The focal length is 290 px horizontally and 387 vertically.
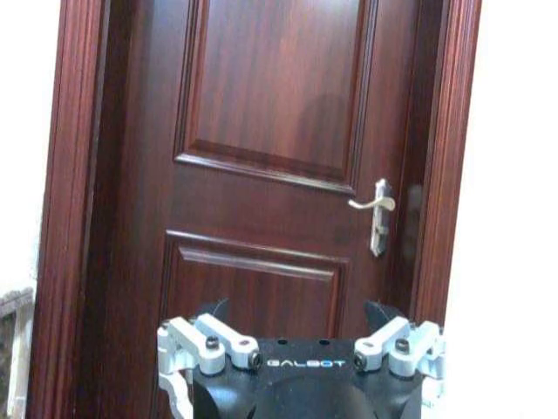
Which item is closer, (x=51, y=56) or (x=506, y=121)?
(x=51, y=56)

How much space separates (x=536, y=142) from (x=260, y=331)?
0.728m

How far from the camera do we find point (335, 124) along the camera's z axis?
27.33 inches

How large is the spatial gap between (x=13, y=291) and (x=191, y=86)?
43.5 centimetres

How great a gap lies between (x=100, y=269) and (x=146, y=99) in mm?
293

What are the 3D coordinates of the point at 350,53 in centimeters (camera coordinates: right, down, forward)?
(16.3, -29.4, 69.7)

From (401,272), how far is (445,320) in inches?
4.73

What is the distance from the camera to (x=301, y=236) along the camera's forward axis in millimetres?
685

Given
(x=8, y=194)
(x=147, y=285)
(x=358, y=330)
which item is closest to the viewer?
(x=8, y=194)

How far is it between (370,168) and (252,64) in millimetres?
343

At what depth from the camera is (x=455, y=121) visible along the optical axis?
1.998ft

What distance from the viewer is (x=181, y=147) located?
64.5 centimetres

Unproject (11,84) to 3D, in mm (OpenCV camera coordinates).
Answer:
(-506, -177, 517)

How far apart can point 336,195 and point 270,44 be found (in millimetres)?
312

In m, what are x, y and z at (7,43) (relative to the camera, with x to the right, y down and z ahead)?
(-0.511, -0.232, 0.516)

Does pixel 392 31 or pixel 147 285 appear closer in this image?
pixel 147 285

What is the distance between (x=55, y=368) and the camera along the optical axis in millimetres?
516

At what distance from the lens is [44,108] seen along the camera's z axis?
0.525 m

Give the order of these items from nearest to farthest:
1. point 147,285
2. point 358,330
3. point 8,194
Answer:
point 8,194 → point 147,285 → point 358,330

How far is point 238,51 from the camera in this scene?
0.661 m

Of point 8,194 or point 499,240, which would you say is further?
point 499,240

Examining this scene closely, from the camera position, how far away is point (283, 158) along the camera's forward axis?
0.678 m

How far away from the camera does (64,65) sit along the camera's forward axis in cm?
51.2
